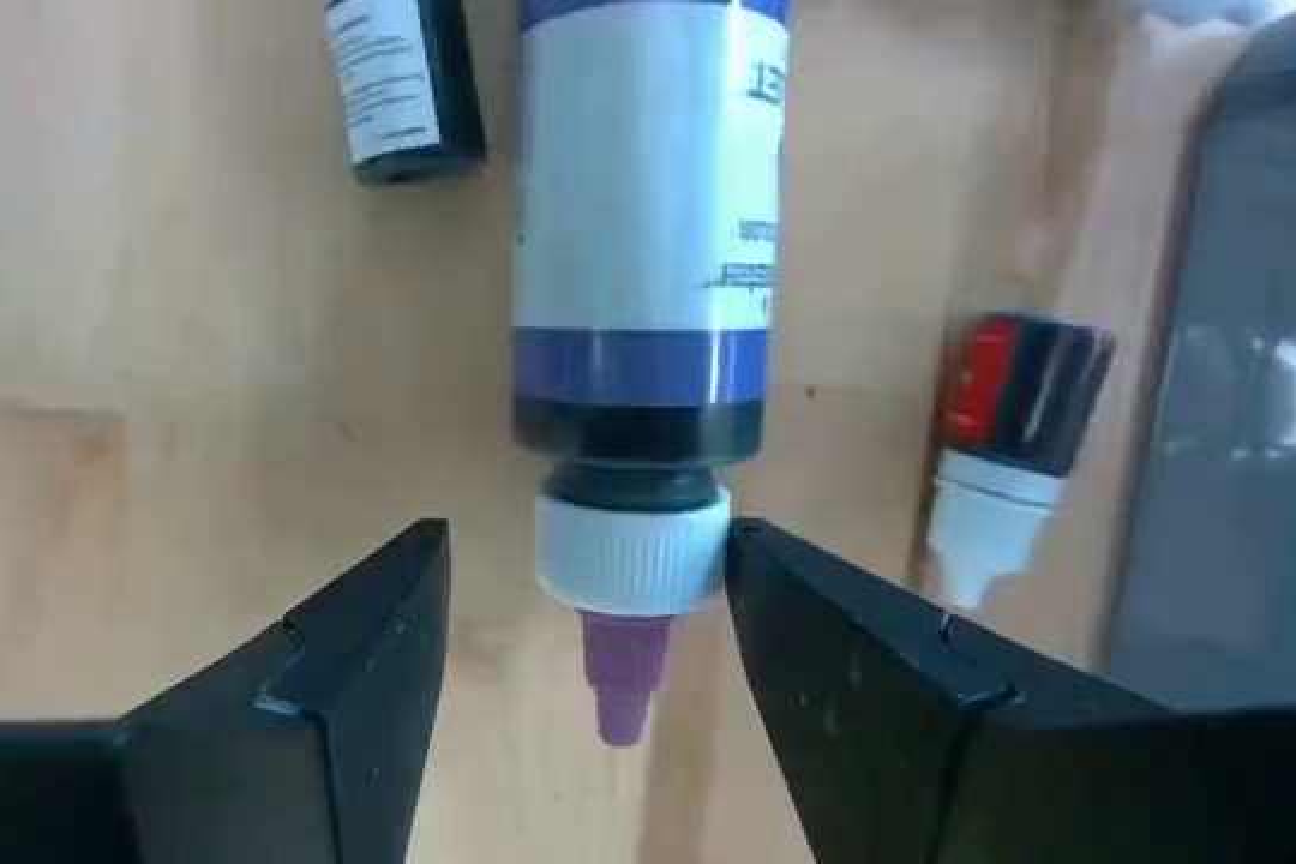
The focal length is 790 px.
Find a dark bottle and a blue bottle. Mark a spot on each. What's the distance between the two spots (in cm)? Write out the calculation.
Dark bottle: at (397, 82), depth ≈ 11.0 cm
Blue bottle: at (642, 214), depth ≈ 9.1 cm
Offset in the image plane ≈ 4.0 cm
Depth offset = 11.0 − 9.1 = 1.9 cm
Distance = √(offset in the image plane² + depth offset²) = √(4.0² + 1.9²) = 4.4 cm
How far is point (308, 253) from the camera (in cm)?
12.2
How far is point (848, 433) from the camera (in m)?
0.14
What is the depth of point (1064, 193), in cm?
13.8
